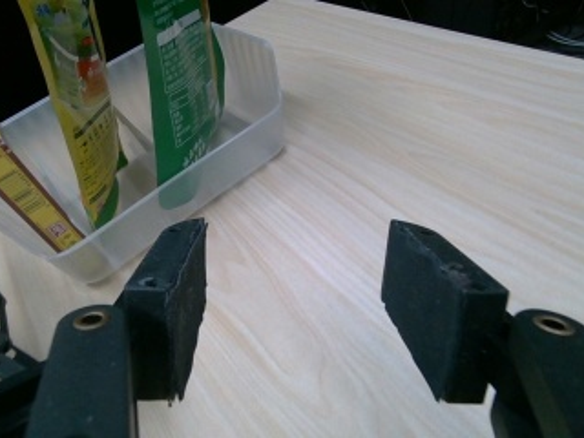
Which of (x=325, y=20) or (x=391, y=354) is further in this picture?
(x=325, y=20)

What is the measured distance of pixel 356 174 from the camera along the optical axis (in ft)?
1.078

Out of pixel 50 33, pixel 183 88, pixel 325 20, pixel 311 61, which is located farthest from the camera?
pixel 325 20

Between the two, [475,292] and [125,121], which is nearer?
[475,292]

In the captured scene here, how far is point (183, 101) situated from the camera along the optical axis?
271mm

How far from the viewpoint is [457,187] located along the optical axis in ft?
0.988

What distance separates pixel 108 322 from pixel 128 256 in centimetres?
25.7

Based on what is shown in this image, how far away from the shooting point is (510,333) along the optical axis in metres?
0.071

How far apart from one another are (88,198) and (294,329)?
167 mm

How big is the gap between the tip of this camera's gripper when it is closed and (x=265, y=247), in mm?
184

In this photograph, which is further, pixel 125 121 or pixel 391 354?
pixel 125 121

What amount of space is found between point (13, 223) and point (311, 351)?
21.3 cm

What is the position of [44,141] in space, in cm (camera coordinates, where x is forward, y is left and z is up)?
(33.8, 22.3, 7.0)

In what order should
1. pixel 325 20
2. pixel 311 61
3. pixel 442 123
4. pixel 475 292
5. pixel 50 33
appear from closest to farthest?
pixel 475 292
pixel 50 33
pixel 442 123
pixel 311 61
pixel 325 20

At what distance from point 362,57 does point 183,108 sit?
25.2 cm

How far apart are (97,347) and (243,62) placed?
13.22 inches

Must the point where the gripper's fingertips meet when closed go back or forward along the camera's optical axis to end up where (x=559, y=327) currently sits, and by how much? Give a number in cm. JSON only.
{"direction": "back", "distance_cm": 4.3}

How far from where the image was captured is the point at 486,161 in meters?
0.312

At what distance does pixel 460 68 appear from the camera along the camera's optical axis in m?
0.398

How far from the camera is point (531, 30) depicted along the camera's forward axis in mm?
1484

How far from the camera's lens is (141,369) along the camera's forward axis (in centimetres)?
7.1

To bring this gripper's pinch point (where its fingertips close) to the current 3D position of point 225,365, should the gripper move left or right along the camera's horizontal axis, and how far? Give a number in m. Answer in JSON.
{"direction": "left", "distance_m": 0.040}

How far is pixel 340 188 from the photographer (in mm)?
321

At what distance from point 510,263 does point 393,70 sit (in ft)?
0.808

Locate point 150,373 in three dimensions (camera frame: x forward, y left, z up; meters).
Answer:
(0.071, 0.026, -0.028)

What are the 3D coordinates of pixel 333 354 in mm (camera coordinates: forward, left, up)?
(234, -23, -79)

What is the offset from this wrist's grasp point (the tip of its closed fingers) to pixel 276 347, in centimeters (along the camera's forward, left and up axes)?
(13.0, 0.9, -7.2)
